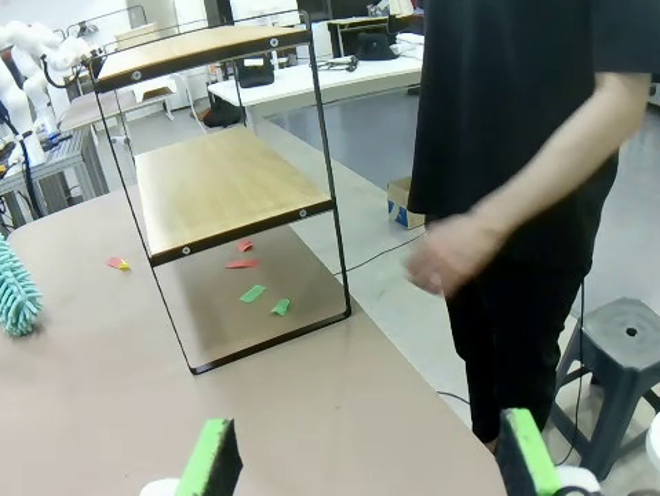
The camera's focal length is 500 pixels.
[INFO] depth reading for the point at 582,336 (cm): 109.5
[INFO] distance camera to the point at 455,36 (cm): 63.7
[INFO] real distance the point at 269,101 to the point at 166,350 (cm): 146.1
[INFO] the point at 105,233 or the point at 615,248 farther away: point at 615,248
[INFO] distance from camera to the point at 396,252 (cm): 239.0
[INFO] sensor-to-point at 166,350 distance (cm): 60.3
[INFO] camera depth of the point at 269,101 (cm): 188.3
